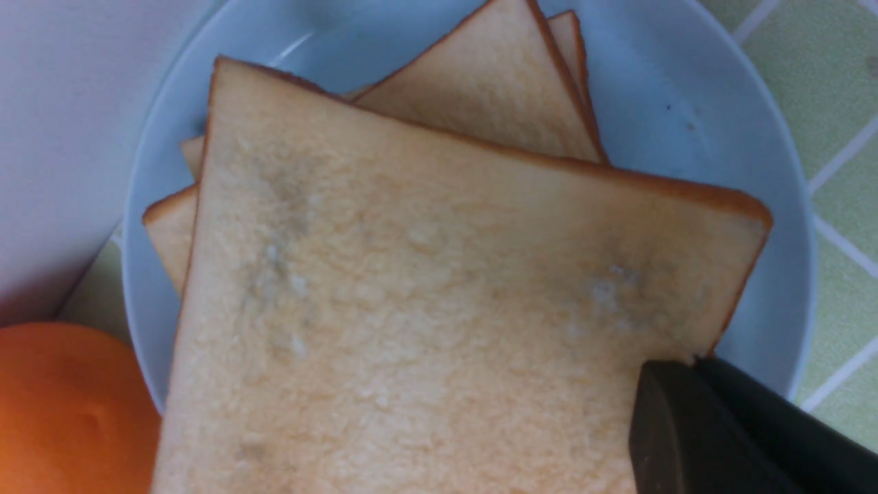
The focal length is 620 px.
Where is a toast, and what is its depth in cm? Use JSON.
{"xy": [446, 280], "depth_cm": 11.2}
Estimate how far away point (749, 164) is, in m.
0.157
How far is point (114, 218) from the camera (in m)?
0.204
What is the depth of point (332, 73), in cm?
18.1
